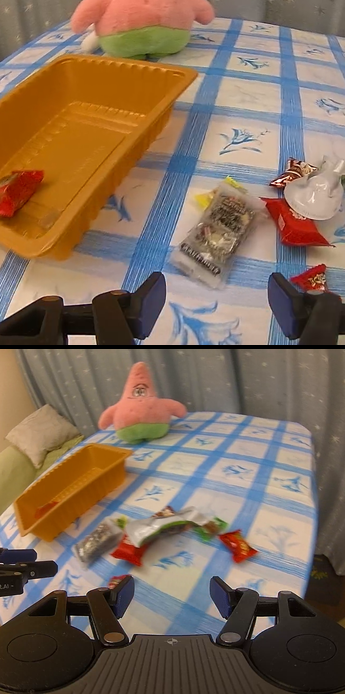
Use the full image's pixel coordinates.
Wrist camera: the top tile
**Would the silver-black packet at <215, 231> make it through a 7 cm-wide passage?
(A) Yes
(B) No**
(A) Yes

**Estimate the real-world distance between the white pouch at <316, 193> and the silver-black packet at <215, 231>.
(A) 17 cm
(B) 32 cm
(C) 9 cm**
(C) 9 cm

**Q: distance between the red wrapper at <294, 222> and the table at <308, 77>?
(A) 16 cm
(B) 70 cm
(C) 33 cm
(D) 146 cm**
(C) 33 cm

